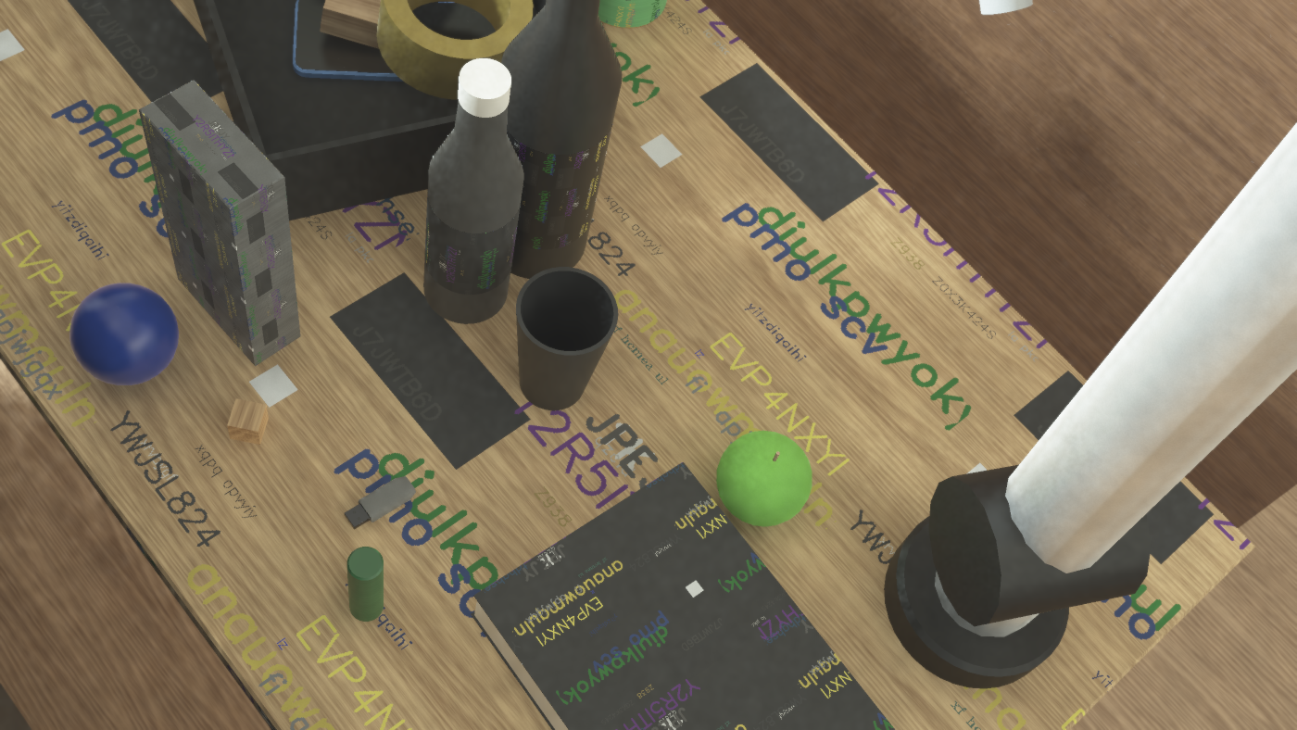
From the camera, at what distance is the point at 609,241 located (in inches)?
42.44

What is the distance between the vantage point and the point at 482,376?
3.305ft

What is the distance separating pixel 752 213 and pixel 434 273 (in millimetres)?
263

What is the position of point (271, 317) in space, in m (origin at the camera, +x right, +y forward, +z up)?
(-0.246, 0.950, 0.031)

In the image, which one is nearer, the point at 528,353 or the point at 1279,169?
the point at 1279,169

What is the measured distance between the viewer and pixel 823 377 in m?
1.051

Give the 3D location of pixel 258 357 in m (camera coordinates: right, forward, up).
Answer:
(-0.262, 0.976, 0.005)

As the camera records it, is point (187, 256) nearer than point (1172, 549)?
Yes

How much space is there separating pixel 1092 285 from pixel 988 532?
26.80 inches

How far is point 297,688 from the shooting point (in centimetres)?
88.5

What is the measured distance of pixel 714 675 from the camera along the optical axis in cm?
89.4

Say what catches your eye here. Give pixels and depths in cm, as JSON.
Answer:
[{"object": "cylinder", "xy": [365, 584], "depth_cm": 85.2}, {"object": "box", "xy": [224, 220], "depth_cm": 84.1}]

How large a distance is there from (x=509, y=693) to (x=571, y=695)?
0.051 meters

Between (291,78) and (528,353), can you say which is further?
(291,78)

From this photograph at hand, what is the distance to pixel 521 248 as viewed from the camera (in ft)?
3.345

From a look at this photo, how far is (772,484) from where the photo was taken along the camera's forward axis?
0.940m

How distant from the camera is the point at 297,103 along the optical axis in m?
1.089

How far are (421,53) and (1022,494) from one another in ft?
1.715
